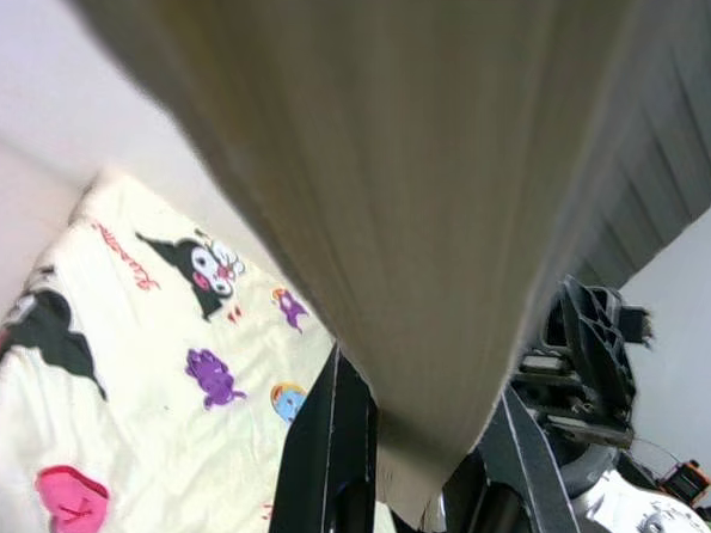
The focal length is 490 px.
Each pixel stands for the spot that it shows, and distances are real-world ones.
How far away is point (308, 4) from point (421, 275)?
0.142 ft

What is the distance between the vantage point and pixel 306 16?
69mm

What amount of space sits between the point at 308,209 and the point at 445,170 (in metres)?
0.02

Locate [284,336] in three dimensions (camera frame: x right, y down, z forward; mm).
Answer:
(-137, 135, 946)

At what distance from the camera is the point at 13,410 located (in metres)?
0.47

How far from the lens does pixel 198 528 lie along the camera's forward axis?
485 millimetres

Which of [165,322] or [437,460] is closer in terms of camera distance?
[437,460]

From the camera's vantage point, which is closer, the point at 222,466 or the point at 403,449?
the point at 403,449

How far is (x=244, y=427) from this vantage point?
64.6 centimetres

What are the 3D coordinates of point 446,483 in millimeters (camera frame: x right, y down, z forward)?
(14, 35, 77)

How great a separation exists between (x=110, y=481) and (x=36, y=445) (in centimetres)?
7.6

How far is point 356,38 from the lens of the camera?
0.198 feet

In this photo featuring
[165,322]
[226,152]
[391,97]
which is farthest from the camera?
[165,322]

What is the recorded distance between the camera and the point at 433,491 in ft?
0.28

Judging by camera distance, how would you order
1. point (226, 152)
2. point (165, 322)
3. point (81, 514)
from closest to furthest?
point (226, 152)
point (81, 514)
point (165, 322)

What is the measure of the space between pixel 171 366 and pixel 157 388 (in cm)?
5.3

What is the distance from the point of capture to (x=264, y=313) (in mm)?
958

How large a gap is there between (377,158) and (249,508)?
54.9cm

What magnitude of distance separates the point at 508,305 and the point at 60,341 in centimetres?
64.0

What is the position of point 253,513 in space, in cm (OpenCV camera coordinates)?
(-11.0, 26.8, 52.7)

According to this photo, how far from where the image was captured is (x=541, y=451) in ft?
0.24

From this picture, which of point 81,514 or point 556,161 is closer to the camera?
point 556,161

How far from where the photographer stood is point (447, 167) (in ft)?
0.23
